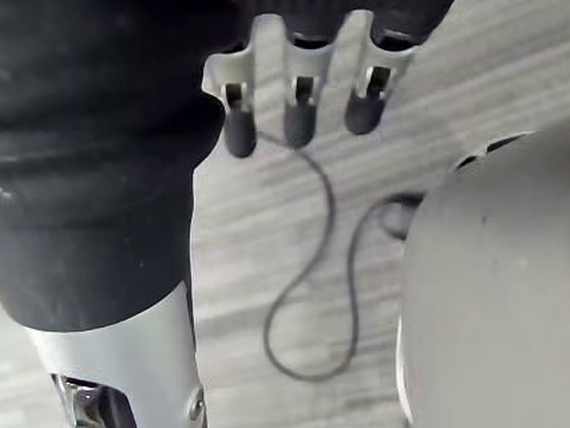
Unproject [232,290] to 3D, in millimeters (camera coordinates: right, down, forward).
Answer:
(-87, 125, 659)

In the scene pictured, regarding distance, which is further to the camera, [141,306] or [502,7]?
[502,7]

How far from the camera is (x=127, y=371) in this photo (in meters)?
0.067

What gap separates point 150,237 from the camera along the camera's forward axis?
63 millimetres

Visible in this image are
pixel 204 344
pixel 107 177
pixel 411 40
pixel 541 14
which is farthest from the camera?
pixel 204 344

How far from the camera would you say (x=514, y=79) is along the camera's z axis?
1.817ft

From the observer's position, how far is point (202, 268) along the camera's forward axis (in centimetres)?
68.4

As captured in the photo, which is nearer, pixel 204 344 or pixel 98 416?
pixel 98 416

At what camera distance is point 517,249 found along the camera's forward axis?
0.481 ft

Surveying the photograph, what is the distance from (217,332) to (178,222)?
62.8 centimetres

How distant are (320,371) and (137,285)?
0.577m

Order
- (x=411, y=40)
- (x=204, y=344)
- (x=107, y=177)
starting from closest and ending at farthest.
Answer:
(x=107, y=177)
(x=411, y=40)
(x=204, y=344)

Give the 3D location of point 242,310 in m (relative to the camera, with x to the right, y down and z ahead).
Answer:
(-0.068, 0.155, 0.647)

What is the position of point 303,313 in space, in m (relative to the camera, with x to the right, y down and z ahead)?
(0.027, 0.151, 0.612)

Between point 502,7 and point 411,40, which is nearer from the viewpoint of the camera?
point 411,40

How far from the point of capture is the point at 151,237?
0.206 ft

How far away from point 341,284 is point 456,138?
267mm

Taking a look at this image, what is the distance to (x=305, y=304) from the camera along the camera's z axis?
0.612 meters

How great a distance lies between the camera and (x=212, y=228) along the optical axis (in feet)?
2.256

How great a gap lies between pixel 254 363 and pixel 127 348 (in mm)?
603

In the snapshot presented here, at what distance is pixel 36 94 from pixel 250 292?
2.023ft

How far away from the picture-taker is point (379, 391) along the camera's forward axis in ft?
1.833

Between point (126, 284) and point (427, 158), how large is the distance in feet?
1.897
